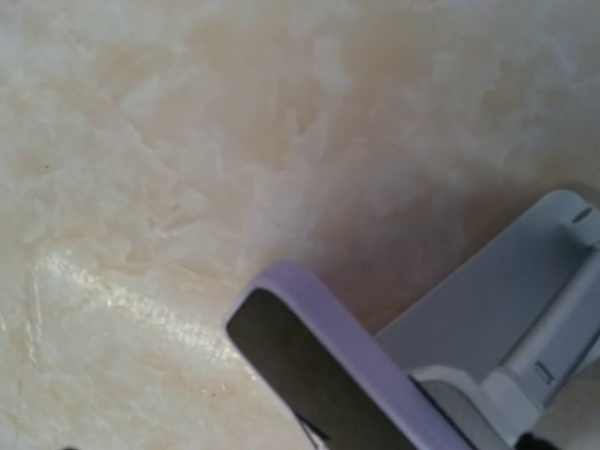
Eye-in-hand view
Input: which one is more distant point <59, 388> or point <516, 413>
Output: Point <59, 388>
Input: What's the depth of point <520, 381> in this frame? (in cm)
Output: 13.1 cm
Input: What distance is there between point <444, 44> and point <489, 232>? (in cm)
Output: 7.7 cm
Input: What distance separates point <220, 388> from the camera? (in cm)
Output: 21.9 cm
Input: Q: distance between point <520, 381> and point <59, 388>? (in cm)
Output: 23.3 cm
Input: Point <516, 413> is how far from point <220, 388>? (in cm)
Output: 13.7 cm
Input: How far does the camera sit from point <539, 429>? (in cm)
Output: 18.6 cm
